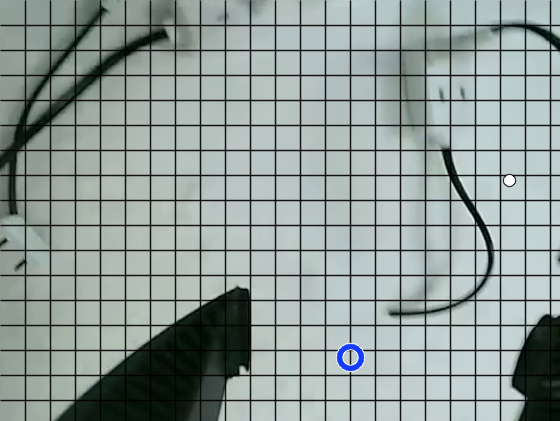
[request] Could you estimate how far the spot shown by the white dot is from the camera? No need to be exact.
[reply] I'd say 31 cm.
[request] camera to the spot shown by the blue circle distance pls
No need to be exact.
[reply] Somewhere near 28 cm.
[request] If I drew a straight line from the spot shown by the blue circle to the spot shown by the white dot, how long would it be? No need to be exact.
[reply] About 13 cm.
